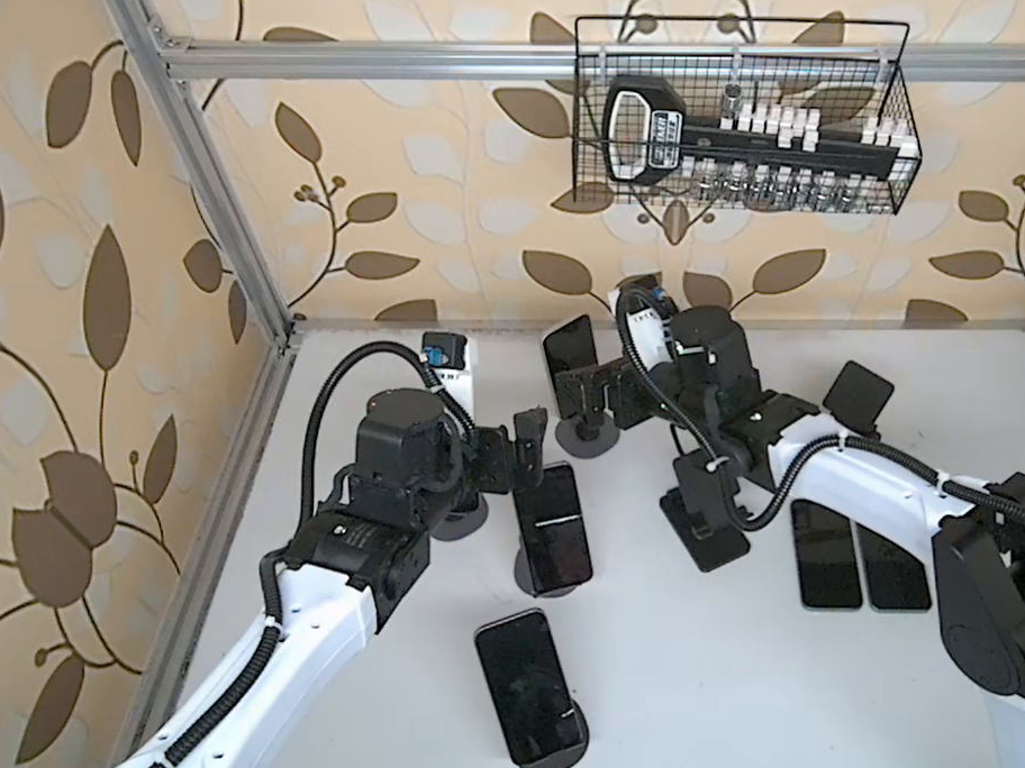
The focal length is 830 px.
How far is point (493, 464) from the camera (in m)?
0.72
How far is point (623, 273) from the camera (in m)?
1.20
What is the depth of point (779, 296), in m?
1.24
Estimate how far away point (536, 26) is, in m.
0.92
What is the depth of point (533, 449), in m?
0.73
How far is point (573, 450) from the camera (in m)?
1.09
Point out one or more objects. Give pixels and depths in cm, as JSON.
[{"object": "black tool with vials", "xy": [759, 151], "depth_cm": 85.6}]
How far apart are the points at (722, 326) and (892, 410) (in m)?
0.35
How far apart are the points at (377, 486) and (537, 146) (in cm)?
58.2
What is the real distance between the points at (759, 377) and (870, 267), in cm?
52.2
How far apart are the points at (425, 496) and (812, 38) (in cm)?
67.0
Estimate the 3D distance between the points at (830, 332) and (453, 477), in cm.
75.5
